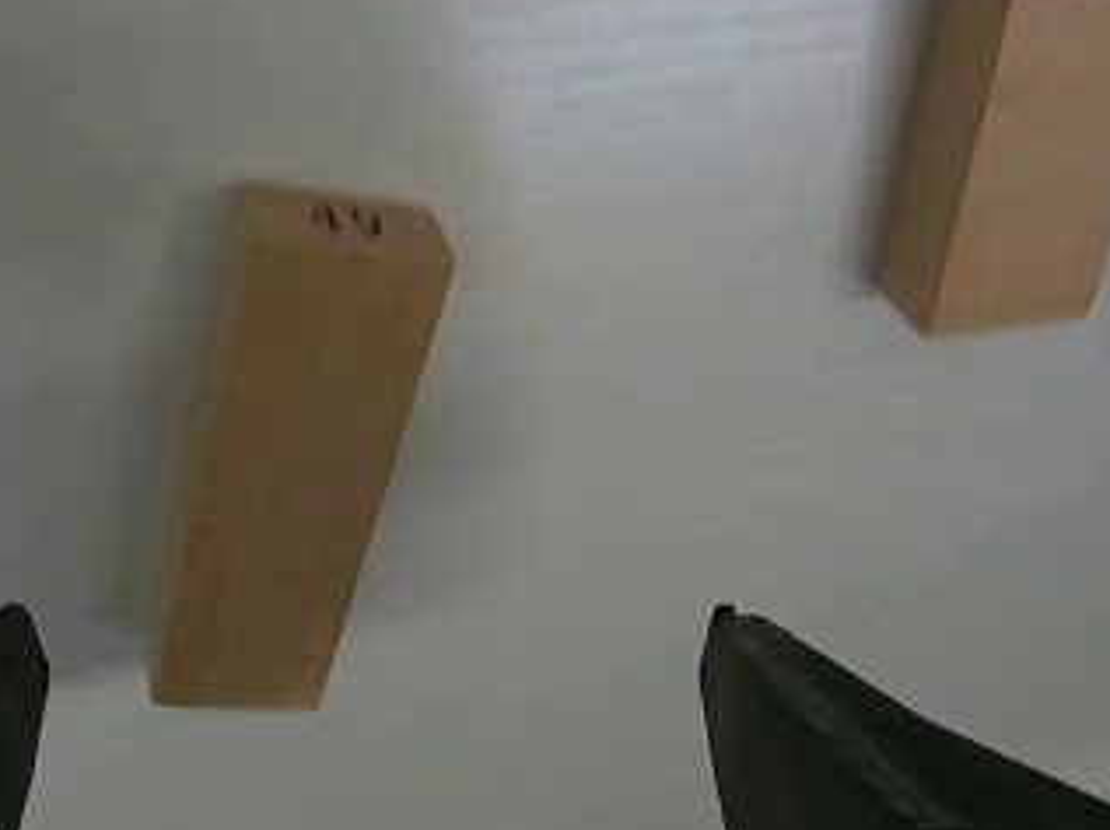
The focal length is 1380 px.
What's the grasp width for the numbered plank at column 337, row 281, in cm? 2.5
